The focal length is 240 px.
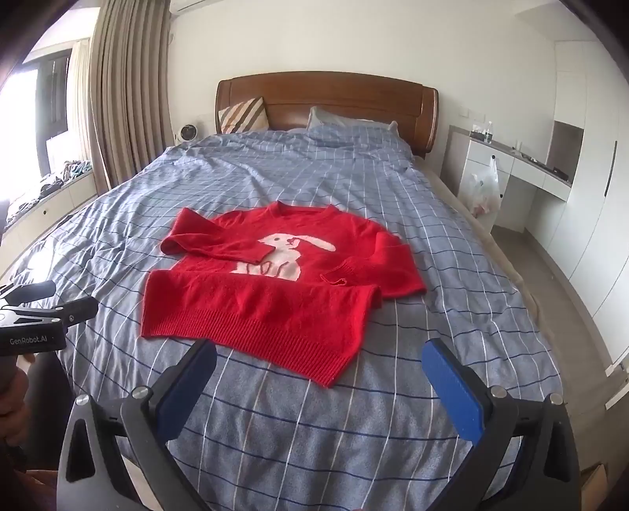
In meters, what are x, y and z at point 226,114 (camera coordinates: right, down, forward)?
(-0.708, -1.213, 1.513)

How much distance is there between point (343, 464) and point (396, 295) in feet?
0.809

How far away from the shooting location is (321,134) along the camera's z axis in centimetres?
133.1

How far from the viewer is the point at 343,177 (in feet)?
2.637

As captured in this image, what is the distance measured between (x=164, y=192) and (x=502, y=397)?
89.2 centimetres

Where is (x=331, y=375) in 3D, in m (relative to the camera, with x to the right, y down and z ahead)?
(0.016, 0.117, 0.253)

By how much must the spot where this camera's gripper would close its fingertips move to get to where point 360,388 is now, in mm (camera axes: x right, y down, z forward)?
(45, 92, 108)

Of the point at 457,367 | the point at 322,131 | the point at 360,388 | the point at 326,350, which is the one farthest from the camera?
the point at 322,131

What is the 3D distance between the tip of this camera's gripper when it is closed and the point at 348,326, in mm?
181

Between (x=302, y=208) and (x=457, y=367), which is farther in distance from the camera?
(x=302, y=208)

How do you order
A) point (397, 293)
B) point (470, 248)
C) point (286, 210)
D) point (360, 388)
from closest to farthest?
point (360, 388), point (397, 293), point (470, 248), point (286, 210)

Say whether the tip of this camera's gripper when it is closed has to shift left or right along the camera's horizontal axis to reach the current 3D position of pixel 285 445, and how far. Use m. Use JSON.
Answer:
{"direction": "left", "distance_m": 0.034}

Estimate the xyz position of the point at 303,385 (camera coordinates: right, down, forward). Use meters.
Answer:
(-0.015, 0.127, 0.246)

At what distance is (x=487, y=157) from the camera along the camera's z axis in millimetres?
1190

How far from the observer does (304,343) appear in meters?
0.284

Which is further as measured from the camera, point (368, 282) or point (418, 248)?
point (418, 248)

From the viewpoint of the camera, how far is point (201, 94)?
1.580 meters

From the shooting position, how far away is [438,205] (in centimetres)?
63.3

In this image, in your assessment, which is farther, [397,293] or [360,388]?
[397,293]

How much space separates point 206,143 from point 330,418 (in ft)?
4.773

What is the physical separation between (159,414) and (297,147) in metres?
1.314

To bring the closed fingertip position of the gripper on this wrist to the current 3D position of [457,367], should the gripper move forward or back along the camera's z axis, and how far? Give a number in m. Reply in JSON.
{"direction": "back", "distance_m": 0.048}

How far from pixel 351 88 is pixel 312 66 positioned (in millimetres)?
370

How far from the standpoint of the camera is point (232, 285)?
1.090 ft

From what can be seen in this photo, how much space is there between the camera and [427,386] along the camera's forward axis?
23.6cm

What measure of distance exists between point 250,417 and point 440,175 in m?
2.113

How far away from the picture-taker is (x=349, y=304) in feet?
1.050
